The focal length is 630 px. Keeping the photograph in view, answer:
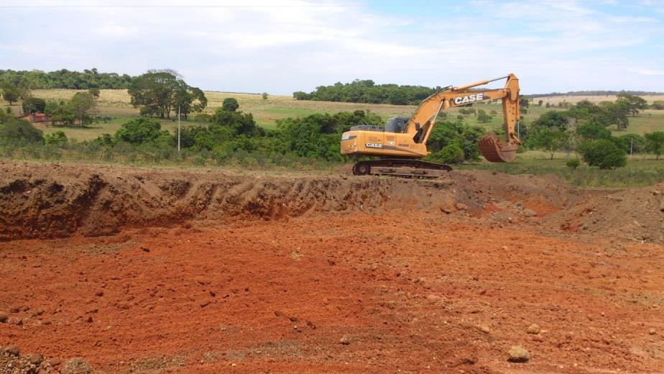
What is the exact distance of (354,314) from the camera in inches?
334

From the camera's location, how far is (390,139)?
2053 cm

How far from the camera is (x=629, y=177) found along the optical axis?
27.3 m

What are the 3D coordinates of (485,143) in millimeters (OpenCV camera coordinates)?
(5107, -1447, 20812)

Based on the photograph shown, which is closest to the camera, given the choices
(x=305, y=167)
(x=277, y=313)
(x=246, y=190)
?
(x=277, y=313)

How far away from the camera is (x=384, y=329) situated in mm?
8062

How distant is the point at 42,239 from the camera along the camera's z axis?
11.0 metres

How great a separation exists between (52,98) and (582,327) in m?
53.4

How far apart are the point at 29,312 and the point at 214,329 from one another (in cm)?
233

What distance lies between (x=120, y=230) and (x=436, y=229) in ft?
24.5

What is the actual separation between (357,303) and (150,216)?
5.66 metres

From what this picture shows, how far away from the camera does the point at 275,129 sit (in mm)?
41531

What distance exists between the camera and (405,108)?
6669 cm

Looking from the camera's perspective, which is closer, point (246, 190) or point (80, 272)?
point (80, 272)

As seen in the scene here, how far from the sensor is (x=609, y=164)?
3441 centimetres

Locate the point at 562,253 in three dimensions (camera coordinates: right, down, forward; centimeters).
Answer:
(485, 140, 1317)

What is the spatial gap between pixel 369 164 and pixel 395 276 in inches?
422

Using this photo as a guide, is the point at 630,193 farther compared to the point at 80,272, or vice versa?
the point at 630,193

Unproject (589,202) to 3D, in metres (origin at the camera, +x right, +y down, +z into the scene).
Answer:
(7.15, 0.43, 17.34)

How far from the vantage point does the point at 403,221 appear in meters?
16.2

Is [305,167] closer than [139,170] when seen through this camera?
No

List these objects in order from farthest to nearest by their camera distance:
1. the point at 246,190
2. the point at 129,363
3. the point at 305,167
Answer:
the point at 305,167, the point at 246,190, the point at 129,363

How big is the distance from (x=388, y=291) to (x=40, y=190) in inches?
253
